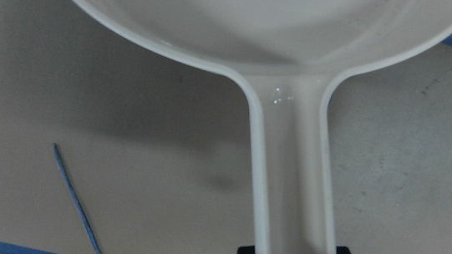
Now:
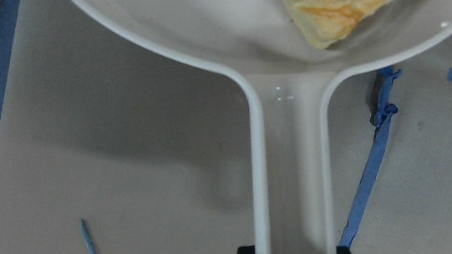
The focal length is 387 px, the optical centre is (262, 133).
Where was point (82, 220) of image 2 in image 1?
[54, 144]
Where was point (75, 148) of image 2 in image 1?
[49, 76]
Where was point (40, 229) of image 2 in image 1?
[16, 151]
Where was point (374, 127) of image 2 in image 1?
hidden
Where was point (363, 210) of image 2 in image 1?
hidden
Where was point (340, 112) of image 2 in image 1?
hidden
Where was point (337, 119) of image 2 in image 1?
hidden
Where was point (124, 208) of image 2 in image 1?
[93, 134]
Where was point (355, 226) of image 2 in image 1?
hidden
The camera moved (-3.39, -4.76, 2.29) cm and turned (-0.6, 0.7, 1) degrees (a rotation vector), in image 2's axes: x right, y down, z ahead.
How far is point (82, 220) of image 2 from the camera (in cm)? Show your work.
Match in image 1: (54, 144)
Lens distortion: small
Without the rotation = (54, 144) rotated by (0.6, -0.7, -1) degrees = (48, 144)
Parallax in y = 144 − 220 = -76 px
Pixels from centre = 144 − 133 = 11 px
Depth = (focal length × move down − pixels from centre × move ahead) ÷ parallax = (387 × (-4.76) − 11 × 2.29) ÷ (-76) = (-1842.12 − 25.19) ÷ (-76) = -1867.31 ÷ (-76) = 24.6 cm
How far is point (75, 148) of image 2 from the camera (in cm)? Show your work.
Match in image 1: (49, 76)
Lens distortion: small
Without the rotation = (49, 76) rotated by (0.6, -0.7, -1) degrees = (41, 75)
Parallax in y = 75 − 148 = -73 px
Pixels from centre = 75 − 133 = -58 px
Depth = (focal length × move down − pixels from centre × move ahead) ÷ parallax = (387 × (-4.76) − (-58) × 2.29) ÷ (-73) = (-1842.12 − (-132.82)) ÷ (-73) = -1709.3 ÷ (-73) = 23.4 cm
